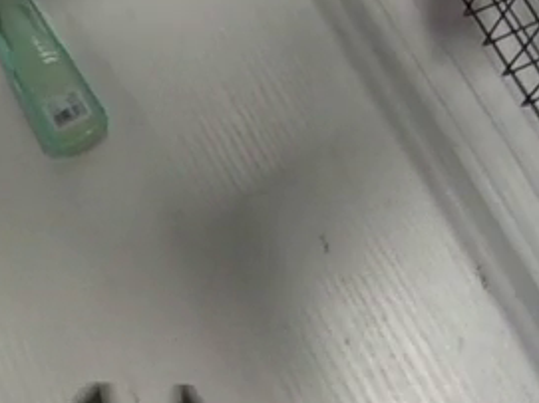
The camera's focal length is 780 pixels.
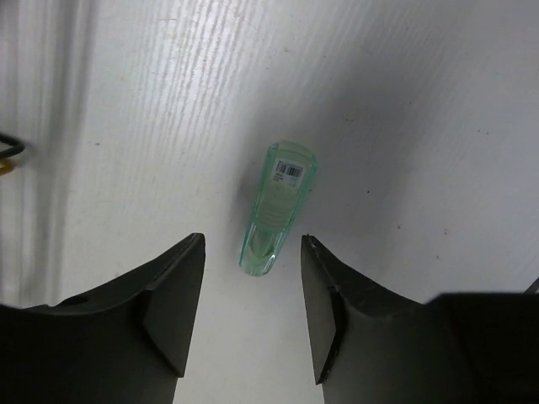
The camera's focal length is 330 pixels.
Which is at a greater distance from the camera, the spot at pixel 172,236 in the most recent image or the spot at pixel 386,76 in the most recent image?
spot at pixel 172,236 in the most recent image

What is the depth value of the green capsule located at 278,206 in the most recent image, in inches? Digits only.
7.2

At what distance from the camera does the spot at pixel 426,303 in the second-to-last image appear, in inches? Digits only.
12.0

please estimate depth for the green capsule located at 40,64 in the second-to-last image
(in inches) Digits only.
12.4

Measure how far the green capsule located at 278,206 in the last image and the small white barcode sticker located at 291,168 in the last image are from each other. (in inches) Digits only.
0.9

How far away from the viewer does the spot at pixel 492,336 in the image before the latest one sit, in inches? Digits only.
11.9

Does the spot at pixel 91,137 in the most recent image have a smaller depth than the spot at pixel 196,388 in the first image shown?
yes

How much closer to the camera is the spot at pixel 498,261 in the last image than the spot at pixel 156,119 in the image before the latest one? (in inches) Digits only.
4.6

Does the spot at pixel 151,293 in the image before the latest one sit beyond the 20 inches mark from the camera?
no

